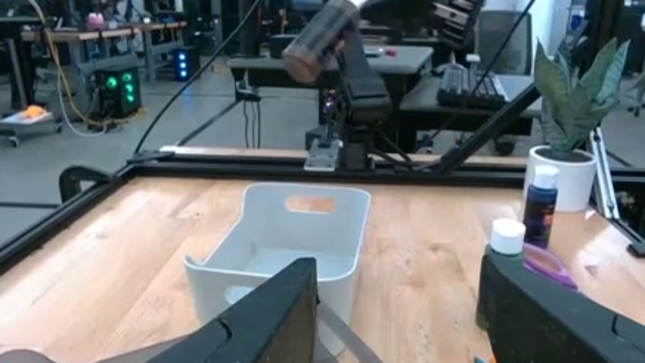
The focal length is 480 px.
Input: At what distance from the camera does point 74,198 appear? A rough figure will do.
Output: 0.7 metres
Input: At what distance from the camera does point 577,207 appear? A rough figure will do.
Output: 0.7 metres
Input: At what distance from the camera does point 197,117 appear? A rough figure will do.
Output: 4.1 metres
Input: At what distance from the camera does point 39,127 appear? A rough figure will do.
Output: 4.0 metres
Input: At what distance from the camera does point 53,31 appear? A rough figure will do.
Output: 3.7 metres
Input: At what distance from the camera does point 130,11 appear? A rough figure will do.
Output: 4.6 metres
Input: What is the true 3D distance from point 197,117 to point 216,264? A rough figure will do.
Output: 3.8 metres
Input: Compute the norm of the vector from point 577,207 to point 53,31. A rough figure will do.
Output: 4.0 metres
